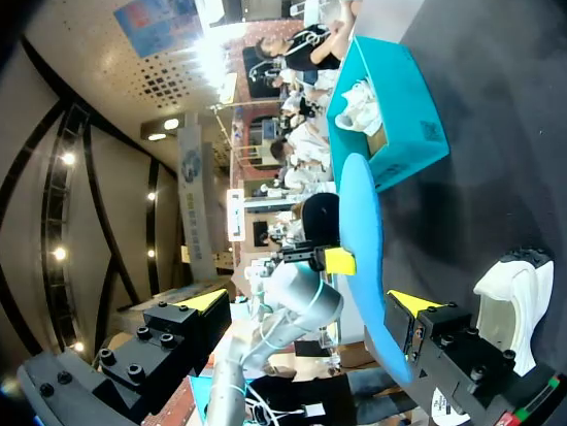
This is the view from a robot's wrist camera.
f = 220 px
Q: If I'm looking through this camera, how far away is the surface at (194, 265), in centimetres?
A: Close to 691.7 cm.
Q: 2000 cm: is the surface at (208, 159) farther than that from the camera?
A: no
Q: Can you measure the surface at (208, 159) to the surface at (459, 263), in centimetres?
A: Around 711.5 cm, point to point.
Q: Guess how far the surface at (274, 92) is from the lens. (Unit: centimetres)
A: 573.7 cm.
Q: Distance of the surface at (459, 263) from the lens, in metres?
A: I'd estimate 0.294 m.
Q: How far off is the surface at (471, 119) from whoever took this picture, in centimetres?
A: Somewhere near 23.0 cm.
